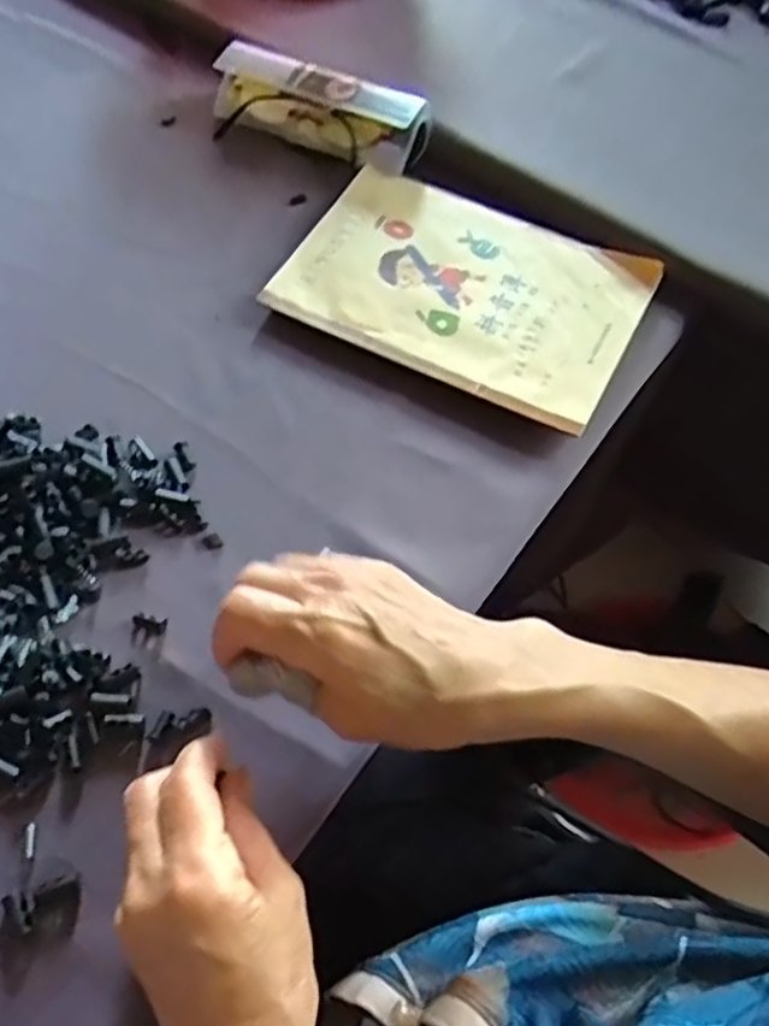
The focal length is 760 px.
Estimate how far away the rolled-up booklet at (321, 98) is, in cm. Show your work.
Edges: (213, 65), (430, 123)
Actual size ≈ 15.3 cm
Apparent size = √((430 − 213)² + (123 − 65)²) = 225 px
Depth = focal length × actual size / apparent size = 760 × 15.3 / 225 = 51.7 cm
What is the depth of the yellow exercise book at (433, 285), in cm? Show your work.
Edges: (310, 230), (621, 359)
Actual size ≈ 20.5 cm
Apparent size = √((621 − 310)² + (359 − 230)²) = 337 px
Depth = focal length × actual size / apparent size = 760 × 20.5 / 337 = 46.2 cm
